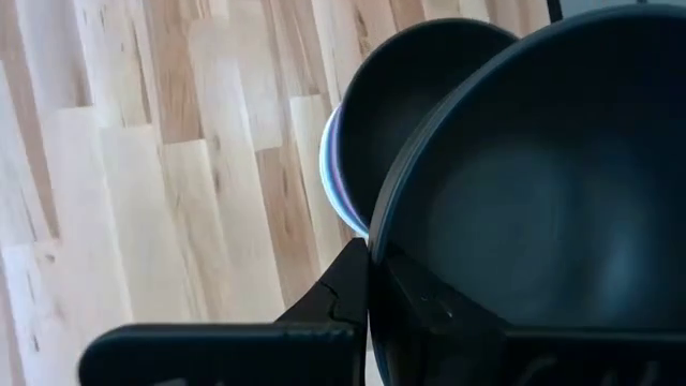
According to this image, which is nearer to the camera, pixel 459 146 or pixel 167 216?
pixel 459 146

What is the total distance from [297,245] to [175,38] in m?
0.235

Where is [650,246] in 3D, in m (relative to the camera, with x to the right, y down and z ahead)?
(0.123, 0.020, 0.139)

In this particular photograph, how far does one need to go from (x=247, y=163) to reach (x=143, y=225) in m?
0.111

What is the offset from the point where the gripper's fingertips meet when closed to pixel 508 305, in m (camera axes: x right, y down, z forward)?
(0.055, 0.024, 0.028)

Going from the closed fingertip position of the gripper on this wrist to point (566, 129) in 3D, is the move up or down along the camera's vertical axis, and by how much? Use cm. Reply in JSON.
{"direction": "up", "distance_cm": 4.4}

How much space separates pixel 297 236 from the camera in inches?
14.02

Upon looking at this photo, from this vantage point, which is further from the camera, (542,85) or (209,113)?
(209,113)

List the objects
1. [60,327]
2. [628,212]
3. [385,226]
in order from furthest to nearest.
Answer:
[60,327] → [628,212] → [385,226]

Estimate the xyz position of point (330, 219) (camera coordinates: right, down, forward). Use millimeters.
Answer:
(-15, 24, 366)

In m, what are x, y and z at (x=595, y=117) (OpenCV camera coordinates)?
(0.092, -0.029, 0.127)

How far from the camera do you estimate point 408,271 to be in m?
0.082

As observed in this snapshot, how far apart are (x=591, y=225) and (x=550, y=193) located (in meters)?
0.024

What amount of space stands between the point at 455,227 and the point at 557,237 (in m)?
0.047

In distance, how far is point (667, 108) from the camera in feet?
0.407

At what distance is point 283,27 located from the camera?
363mm

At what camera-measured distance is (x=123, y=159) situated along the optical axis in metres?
0.318

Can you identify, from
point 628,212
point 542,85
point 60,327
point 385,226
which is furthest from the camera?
point 60,327

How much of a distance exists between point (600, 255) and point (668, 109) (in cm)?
5.9

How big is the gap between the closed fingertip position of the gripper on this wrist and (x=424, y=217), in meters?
0.026

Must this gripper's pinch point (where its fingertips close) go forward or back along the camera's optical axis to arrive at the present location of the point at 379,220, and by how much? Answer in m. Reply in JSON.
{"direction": "back", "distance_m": 0.018}

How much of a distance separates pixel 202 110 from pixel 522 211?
304mm

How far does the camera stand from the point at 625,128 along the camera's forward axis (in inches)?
5.07

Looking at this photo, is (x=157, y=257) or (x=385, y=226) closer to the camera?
(x=385, y=226)

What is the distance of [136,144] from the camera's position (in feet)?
1.054

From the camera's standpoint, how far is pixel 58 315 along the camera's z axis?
299mm

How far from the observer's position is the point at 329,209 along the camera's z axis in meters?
0.366
